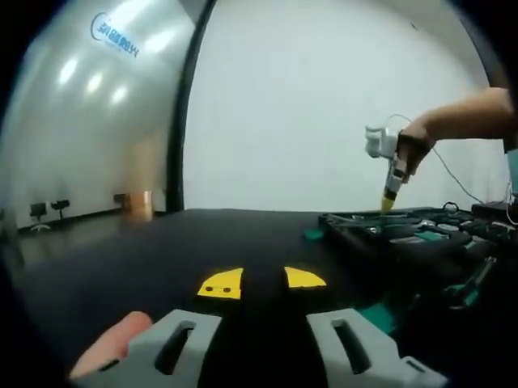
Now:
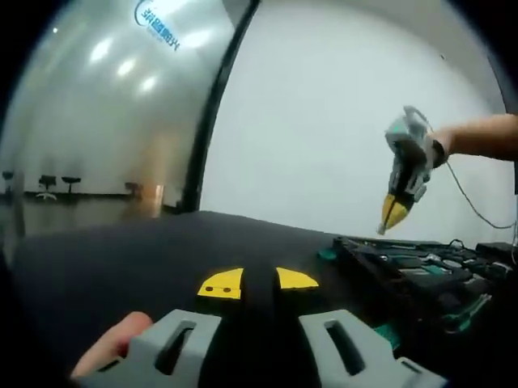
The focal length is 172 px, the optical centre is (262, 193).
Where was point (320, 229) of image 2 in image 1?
[307, 208]
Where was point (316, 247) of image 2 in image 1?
[302, 229]
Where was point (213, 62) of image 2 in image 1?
[176, 61]
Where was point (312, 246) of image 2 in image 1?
[299, 226]
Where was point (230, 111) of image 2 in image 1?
[201, 107]
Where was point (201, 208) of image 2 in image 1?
[186, 207]
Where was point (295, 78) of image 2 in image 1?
[261, 63]
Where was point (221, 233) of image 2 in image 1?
[206, 227]
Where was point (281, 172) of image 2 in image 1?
[259, 158]
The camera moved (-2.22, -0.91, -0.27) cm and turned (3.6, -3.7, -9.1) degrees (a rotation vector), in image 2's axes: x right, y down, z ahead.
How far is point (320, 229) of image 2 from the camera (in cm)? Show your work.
Match in image 1: (307, 208)
Lens distortion: small
Without the rotation = (307, 208) rotated by (-3.6, 3.7, 9.1) degrees = (316, 227)
Disparity in x = 316 - 320 = -4 px, too small to triangulate
Estimated depth: about 60.9 cm
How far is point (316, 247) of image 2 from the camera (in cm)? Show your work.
Match in image 1: (302, 229)
Lens distortion: small
Without the rotation = (302, 229) rotated by (-3.6, 3.7, 9.1) degrees = (307, 248)
Disparity in x = 307 - 316 = -9 px, too small to triangulate
Estimated depth: about 37.8 cm
